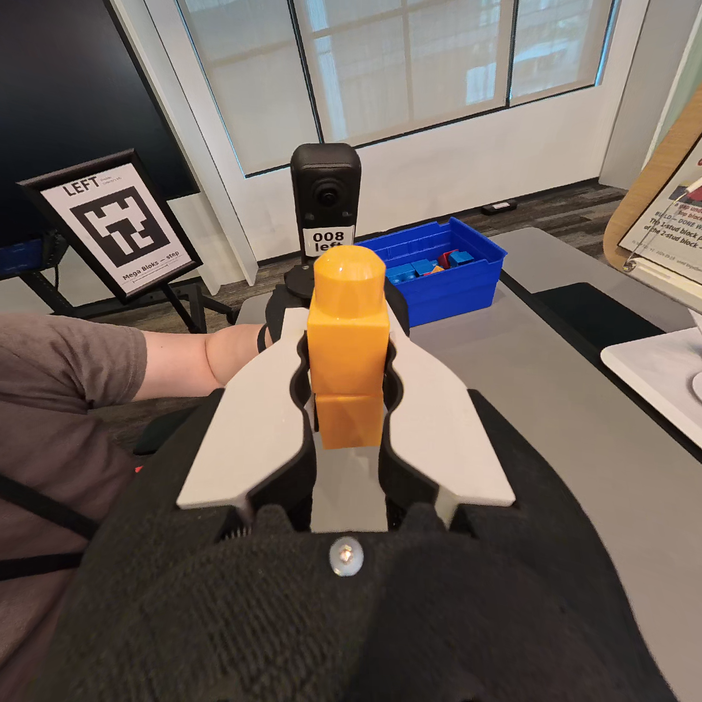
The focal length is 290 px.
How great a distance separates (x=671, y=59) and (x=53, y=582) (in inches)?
149.11

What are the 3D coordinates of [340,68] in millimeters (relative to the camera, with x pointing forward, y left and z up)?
(2198, 80, 2110)

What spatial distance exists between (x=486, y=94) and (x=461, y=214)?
0.885m

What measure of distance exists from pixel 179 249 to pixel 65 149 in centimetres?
77.1

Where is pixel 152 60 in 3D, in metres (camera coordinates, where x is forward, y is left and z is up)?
(1.779, 1.198, 1.753)

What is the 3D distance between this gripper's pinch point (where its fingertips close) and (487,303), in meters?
0.457

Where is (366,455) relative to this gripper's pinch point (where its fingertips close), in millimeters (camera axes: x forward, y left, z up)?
(219, -21, -136)

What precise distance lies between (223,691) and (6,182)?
1.870m

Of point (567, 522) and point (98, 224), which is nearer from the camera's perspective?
point (567, 522)

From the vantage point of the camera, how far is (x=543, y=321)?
1.553 feet

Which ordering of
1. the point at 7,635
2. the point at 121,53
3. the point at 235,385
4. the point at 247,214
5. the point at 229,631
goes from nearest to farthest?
1. the point at 229,631
2. the point at 235,385
3. the point at 7,635
4. the point at 121,53
5. the point at 247,214

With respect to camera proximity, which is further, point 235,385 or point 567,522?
point 235,385

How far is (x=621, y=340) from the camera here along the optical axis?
0.412m

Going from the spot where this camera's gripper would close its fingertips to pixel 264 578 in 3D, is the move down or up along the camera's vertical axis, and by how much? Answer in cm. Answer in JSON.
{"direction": "down", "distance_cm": 4.3}

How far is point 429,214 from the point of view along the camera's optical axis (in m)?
2.831

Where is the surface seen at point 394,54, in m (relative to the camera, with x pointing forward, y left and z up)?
(2.182, -0.321, 2.196)

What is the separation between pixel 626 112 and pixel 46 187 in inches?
147.71

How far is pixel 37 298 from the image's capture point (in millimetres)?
2151

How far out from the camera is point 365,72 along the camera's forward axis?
222.9 centimetres

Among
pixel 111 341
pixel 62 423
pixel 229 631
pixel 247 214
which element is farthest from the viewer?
pixel 247 214

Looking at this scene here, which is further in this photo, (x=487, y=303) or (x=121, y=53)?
(x=121, y=53)

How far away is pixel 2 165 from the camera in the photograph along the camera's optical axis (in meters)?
1.115

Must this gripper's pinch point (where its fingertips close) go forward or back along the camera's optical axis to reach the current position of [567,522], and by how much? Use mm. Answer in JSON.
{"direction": "back", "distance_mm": 86}

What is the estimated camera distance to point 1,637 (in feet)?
0.791

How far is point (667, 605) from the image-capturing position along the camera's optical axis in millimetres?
220

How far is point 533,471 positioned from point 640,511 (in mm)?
316

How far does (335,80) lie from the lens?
223.7cm
